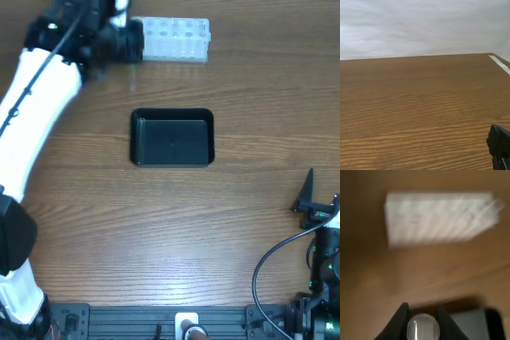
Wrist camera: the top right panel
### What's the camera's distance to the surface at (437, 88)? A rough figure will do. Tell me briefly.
Roughly 45 centimeters from the viewpoint.

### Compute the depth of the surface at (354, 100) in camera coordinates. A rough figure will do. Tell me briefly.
Estimated at 37 centimeters.

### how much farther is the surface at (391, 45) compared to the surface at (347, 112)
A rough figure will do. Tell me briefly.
Approximately 25 centimeters.

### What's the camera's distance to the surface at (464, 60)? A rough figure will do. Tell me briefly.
I'd estimate 64 centimeters.

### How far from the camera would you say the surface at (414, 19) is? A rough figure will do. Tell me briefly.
About 56 centimeters.

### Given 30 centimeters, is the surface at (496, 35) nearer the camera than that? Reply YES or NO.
NO

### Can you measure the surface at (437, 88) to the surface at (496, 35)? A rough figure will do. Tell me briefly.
I get 43 centimeters.

